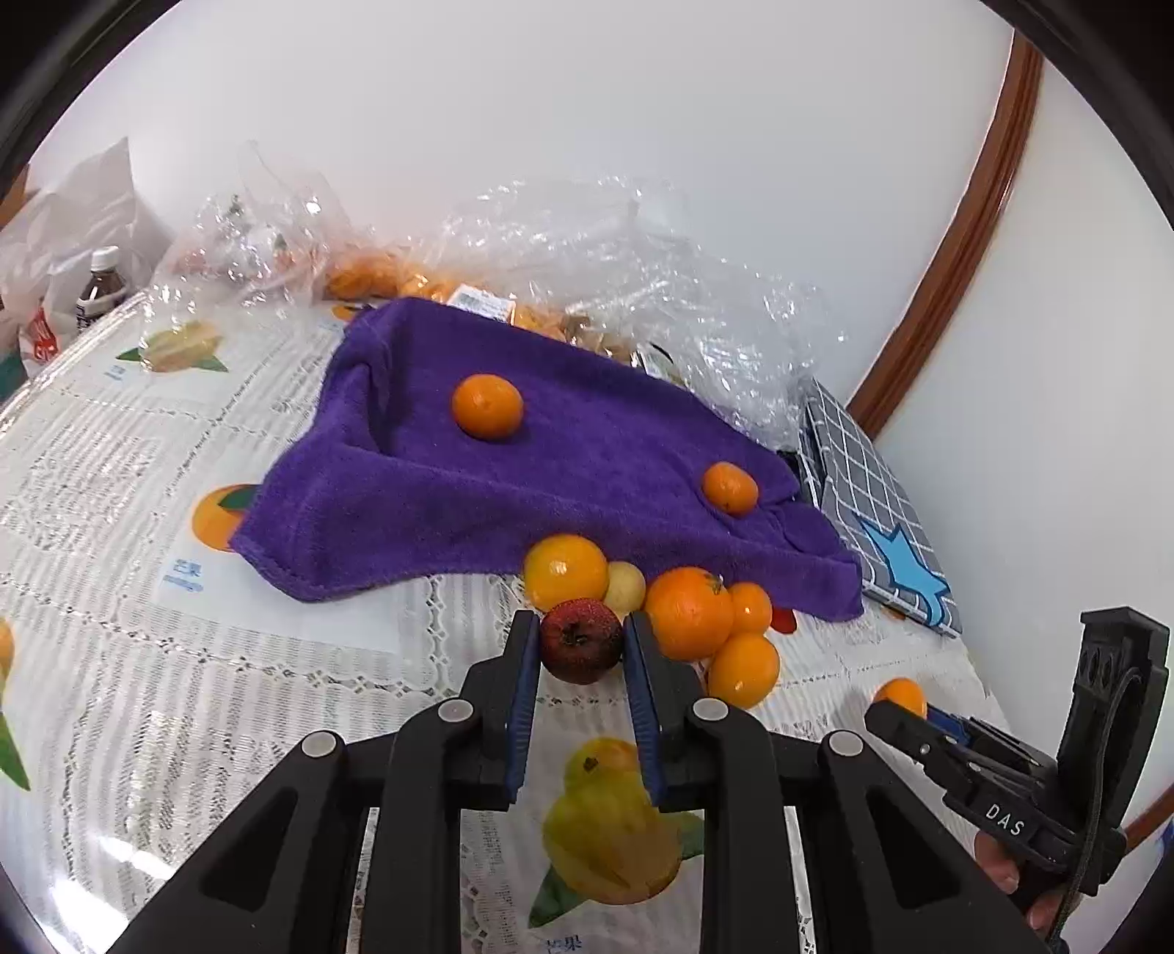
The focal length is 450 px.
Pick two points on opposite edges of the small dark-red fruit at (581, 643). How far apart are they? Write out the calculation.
Real size ≈ 2.4 cm
Opposite edges: (581, 599), (581, 685)
Size in pixels = 685 - 599 = 86 px
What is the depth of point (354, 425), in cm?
16.6
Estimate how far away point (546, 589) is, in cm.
17.2
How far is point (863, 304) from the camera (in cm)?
56.3
